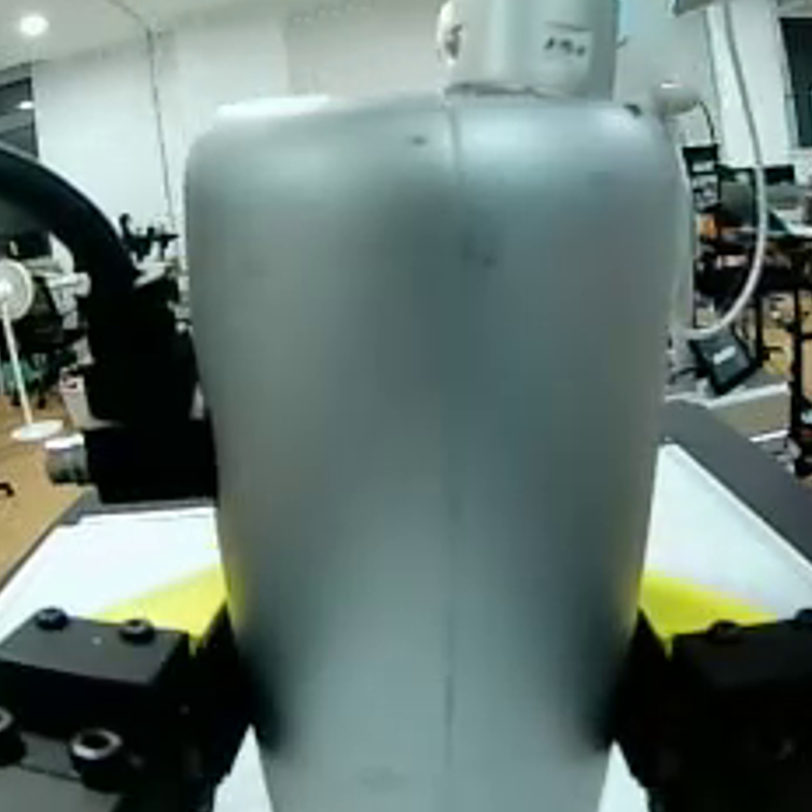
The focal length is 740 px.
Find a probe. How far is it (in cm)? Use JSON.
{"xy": [435, 540], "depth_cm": 7.5}
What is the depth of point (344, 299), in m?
0.071
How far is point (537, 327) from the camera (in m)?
0.072
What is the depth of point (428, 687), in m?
0.079
